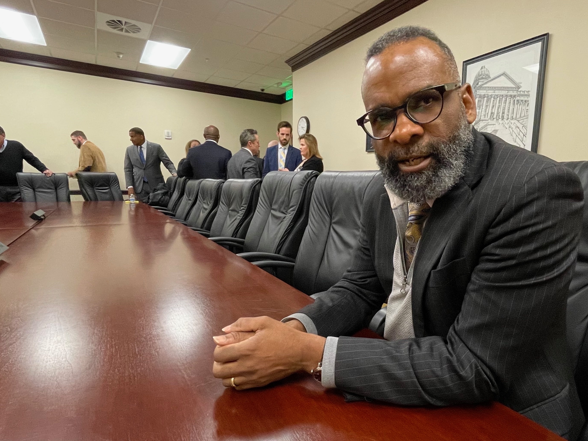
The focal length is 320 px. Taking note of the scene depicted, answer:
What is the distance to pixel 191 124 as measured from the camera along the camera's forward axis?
21.7 feet

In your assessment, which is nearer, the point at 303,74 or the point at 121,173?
the point at 303,74

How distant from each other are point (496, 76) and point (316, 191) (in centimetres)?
210

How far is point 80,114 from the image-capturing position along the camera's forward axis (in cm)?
565

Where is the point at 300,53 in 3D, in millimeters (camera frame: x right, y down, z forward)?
(93, -2544, 4890)

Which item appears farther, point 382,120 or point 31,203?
point 31,203

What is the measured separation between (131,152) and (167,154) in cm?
125

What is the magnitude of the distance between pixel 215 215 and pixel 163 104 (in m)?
4.32

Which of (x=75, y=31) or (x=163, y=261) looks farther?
(x=75, y=31)

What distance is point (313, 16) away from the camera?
381cm

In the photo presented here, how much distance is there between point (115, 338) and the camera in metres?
0.68

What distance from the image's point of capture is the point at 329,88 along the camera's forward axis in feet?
15.1

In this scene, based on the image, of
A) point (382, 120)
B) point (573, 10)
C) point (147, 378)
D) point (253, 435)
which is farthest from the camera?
point (573, 10)

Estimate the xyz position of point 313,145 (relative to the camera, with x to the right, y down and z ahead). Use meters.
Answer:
(0.23, -0.87, 3.71)

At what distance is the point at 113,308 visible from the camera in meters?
0.84

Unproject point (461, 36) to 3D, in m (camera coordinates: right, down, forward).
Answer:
(1.54, -1.70, 2.96)

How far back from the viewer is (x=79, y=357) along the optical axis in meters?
0.60

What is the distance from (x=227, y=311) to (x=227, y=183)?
2.17m

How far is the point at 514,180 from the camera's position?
1.94 feet

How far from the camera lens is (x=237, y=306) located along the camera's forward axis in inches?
33.9

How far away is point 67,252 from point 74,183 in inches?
212

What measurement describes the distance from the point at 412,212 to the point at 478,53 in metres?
2.83

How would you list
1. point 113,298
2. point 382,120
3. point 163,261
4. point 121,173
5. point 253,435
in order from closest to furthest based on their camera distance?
point 253,435 → point 382,120 → point 113,298 → point 163,261 → point 121,173
